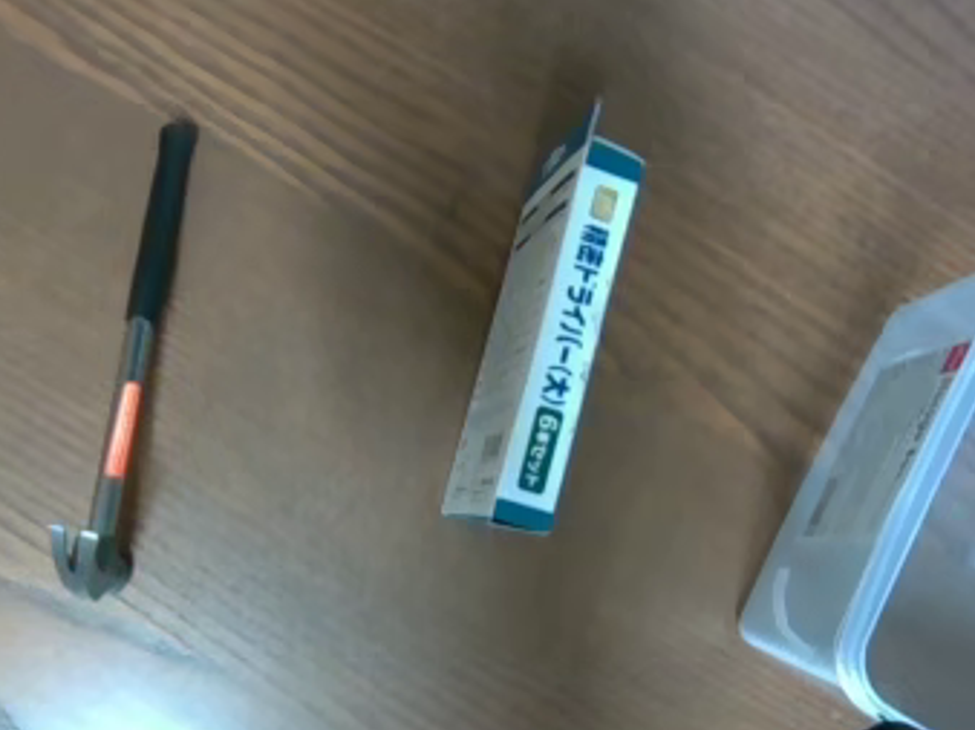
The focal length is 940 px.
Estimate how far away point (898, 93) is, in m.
0.414
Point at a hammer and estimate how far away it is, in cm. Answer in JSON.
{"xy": [90, 552], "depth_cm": 30.9}
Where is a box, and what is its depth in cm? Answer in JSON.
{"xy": [584, 191], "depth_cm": 31.3}
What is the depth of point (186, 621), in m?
0.364
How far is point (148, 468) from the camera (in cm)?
36.7
